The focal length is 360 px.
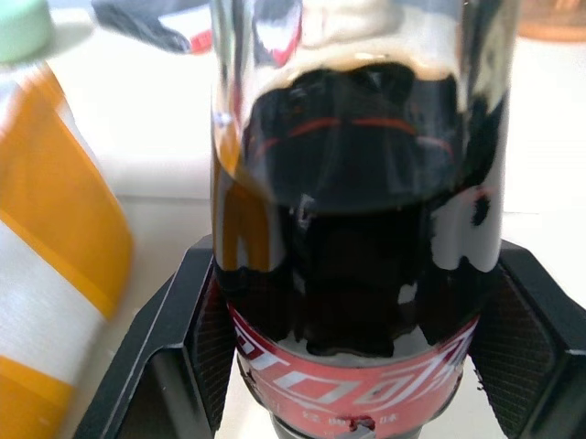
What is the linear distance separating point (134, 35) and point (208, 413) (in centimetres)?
45.0

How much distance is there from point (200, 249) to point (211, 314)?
1.5cm

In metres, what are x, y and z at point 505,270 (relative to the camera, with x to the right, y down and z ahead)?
(0.041, 0.010, 0.068)

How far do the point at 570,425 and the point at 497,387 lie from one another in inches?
0.47

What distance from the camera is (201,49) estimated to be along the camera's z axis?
384mm

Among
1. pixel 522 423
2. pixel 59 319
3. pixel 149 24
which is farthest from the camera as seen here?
pixel 149 24

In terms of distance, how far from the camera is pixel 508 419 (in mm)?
64

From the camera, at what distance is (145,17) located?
1.424ft

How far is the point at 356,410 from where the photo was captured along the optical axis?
0.061 m

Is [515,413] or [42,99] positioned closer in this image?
[515,413]

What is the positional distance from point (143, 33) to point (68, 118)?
1.050 ft

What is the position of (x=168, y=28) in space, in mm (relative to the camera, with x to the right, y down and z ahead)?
(-136, -215, 407)

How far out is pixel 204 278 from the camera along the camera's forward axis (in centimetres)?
6.7

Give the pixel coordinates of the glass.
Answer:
(356, 229)

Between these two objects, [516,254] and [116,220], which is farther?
[116,220]

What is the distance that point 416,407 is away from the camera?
64 mm

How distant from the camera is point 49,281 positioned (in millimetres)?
128

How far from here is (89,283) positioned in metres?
0.150
